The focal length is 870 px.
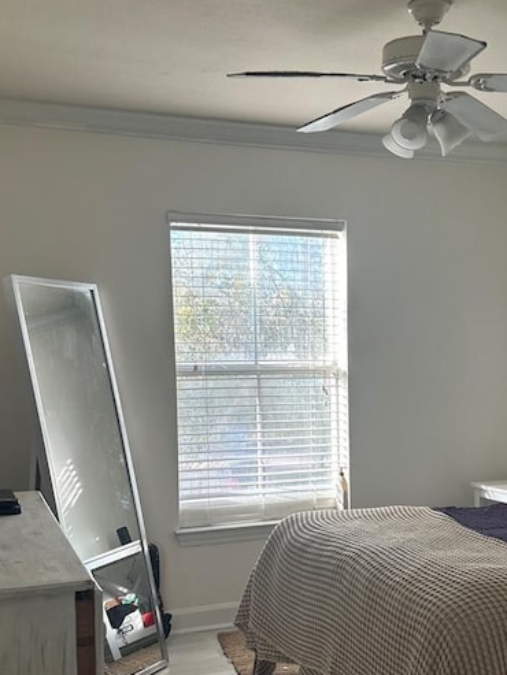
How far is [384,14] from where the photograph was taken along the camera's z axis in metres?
2.97

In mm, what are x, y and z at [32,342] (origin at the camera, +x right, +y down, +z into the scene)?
(-915, 29, 3696)

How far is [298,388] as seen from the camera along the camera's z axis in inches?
179

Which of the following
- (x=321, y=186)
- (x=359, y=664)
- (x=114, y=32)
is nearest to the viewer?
(x=359, y=664)

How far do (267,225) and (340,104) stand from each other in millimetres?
737

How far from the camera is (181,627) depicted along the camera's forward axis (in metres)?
4.23

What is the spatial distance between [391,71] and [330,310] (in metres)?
1.85

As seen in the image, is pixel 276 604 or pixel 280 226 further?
pixel 280 226

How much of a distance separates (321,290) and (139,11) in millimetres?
1954

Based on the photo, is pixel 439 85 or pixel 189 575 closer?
pixel 439 85

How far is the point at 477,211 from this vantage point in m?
4.85

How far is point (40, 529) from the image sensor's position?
261 cm

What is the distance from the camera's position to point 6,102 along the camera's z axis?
401cm

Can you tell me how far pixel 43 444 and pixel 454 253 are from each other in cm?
248

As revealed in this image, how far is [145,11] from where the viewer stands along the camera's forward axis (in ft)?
9.73

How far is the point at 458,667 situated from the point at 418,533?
100cm

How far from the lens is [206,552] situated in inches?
169

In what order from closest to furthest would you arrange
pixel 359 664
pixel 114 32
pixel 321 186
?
pixel 359 664
pixel 114 32
pixel 321 186

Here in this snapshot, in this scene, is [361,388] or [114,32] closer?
[114,32]

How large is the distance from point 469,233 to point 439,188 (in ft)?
1.00

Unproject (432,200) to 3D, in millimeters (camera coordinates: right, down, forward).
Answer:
(972, -738, 4761)

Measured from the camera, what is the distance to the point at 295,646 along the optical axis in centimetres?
299

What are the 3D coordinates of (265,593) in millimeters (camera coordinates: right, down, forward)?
(44, 1008, 3356)
